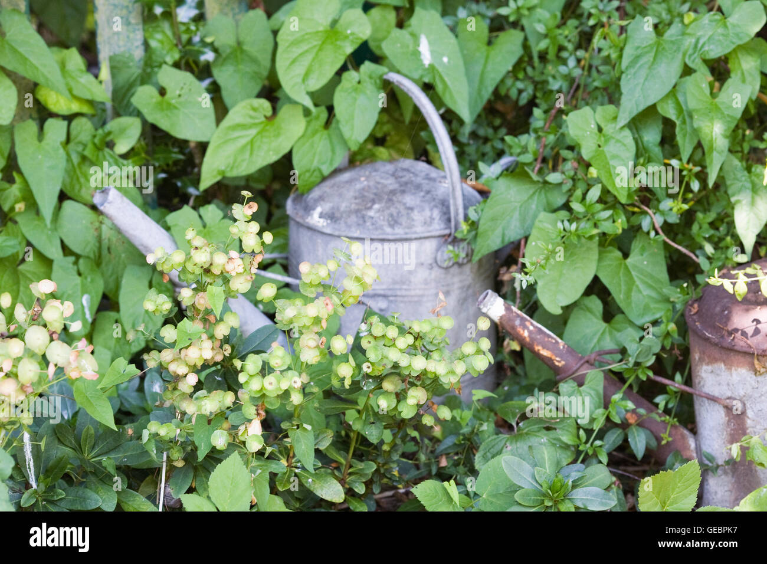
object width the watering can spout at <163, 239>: 4 centimetres.
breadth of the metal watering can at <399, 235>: 25 centimetres.
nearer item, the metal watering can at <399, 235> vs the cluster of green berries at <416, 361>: The cluster of green berries.
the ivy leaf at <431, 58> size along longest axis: 15 centimetres.
